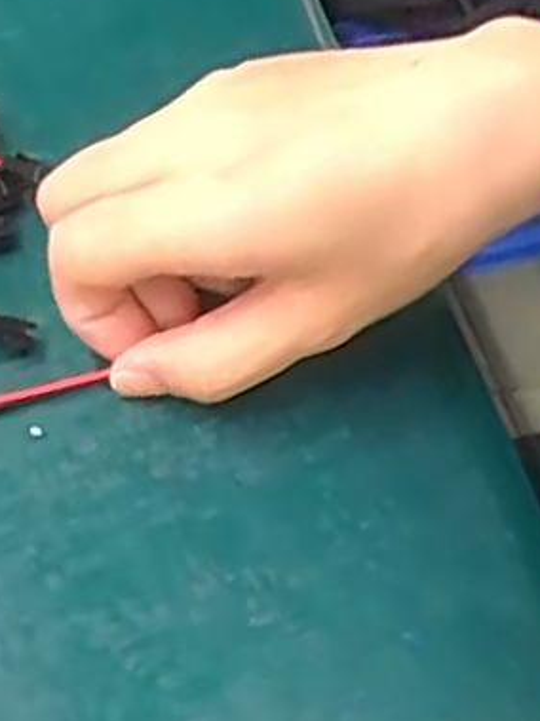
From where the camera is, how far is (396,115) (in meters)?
0.280

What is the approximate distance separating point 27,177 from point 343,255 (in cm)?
10.7

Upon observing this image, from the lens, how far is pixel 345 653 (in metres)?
0.288

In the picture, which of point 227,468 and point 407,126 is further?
point 227,468

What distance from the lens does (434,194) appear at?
275 mm

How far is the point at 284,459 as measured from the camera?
313 mm

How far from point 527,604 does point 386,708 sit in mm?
43

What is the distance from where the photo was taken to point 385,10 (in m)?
0.879

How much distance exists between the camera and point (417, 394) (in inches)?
12.96

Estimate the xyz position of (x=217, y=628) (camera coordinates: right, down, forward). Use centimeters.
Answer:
(-1.2, 6.1, 28.7)

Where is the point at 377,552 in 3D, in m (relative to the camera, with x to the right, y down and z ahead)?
(0.025, 0.046, 0.302)

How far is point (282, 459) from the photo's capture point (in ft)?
1.027

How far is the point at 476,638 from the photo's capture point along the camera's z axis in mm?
294

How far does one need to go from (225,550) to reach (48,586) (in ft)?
0.140

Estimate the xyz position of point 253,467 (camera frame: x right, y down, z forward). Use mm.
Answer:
(-4, 26, 311)

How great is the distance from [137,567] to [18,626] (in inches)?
1.21

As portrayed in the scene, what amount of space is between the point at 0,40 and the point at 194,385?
15.6 centimetres

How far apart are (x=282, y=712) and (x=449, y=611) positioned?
0.153 feet

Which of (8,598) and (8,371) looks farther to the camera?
(8,371)

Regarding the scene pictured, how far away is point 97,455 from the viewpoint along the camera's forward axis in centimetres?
30.7

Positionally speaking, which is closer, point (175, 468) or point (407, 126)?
point (407, 126)
